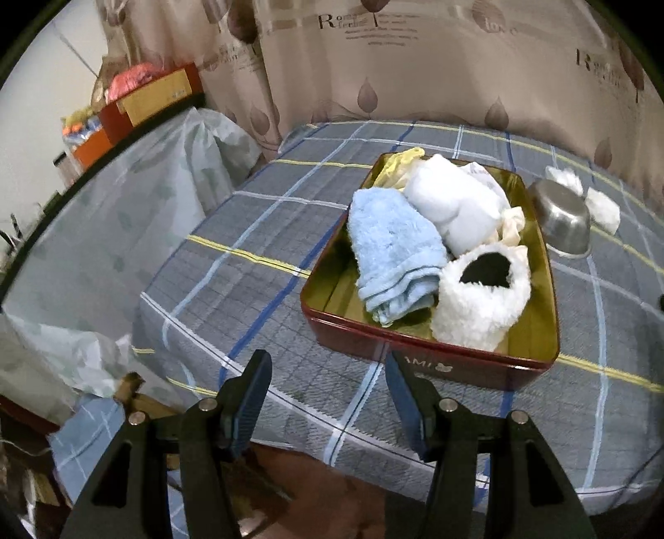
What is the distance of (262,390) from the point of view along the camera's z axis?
3.86 inches

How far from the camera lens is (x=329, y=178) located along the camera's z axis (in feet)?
1.156

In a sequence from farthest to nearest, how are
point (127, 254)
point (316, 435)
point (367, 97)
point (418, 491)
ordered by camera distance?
1. point (127, 254)
2. point (367, 97)
3. point (316, 435)
4. point (418, 491)

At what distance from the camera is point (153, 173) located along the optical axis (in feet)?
1.819

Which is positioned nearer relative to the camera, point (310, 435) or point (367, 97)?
point (310, 435)

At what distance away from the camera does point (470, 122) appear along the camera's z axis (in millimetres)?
382

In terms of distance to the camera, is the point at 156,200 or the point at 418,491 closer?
the point at 418,491

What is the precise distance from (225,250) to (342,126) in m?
0.412

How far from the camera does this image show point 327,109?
531 millimetres

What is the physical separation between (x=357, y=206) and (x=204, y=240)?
0.221 meters

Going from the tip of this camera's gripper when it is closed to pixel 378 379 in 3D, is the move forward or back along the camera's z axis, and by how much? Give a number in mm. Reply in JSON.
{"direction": "forward", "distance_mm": 39}

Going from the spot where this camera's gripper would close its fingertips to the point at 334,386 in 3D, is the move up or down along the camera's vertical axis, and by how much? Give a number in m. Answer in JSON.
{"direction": "down", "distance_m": 0.036}

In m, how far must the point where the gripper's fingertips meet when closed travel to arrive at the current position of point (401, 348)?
0.047

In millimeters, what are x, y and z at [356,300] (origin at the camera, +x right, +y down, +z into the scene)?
(24, 12, 214)

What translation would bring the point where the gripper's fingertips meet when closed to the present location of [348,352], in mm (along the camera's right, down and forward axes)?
(16, 13, 52)

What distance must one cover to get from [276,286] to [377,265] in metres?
0.105

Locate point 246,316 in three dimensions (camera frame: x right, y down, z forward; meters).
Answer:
(-0.072, 0.027, 0.221)

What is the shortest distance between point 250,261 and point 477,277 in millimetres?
222

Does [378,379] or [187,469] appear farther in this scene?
[378,379]

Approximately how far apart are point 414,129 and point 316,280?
1.429ft

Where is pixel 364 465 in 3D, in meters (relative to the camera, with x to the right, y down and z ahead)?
(0.024, 0.115, 0.133)

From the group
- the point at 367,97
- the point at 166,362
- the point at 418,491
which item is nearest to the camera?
the point at 418,491

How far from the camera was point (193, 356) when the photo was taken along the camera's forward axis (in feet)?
0.678

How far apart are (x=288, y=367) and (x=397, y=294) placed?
3.80 inches

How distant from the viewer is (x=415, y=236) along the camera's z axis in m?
0.172

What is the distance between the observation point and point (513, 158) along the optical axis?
31.8cm

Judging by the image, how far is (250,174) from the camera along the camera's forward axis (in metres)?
0.837
